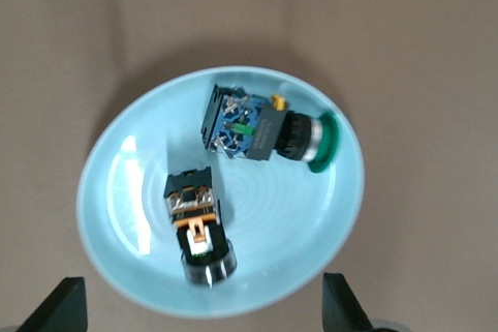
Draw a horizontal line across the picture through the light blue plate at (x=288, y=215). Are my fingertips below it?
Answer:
Yes
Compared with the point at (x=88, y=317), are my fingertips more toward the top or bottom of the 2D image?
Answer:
Top
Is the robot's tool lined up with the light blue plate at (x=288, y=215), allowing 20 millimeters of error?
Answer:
No
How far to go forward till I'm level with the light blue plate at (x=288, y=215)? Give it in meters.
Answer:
Approx. 0.131 meters
